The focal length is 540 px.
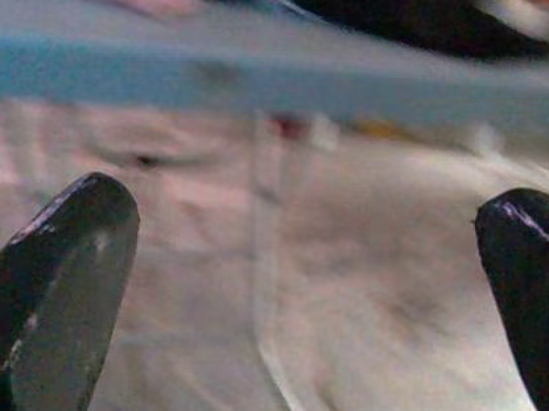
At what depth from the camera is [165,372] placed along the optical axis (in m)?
0.975

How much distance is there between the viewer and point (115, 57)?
0.302 meters

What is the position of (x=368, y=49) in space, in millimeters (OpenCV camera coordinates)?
(67, -112, 376)

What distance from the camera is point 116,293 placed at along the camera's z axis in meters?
0.091

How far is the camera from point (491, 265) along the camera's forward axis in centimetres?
9.7

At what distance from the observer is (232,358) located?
1024 mm

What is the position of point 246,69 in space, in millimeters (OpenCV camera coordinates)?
(-18, -84, 322)

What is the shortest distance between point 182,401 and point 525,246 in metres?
0.934

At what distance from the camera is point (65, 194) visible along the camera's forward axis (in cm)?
8.9

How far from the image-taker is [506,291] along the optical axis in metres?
0.091

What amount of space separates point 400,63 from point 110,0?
0.209 meters

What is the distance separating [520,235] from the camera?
0.281 feet

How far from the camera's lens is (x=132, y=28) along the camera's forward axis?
0.325m

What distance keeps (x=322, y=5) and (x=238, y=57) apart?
0.149m

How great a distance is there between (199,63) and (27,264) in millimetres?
264

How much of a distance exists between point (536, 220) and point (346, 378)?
1.005 meters

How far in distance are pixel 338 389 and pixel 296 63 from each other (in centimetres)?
80.9

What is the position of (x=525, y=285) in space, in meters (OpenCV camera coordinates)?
(0.039, 0.012, 0.085)
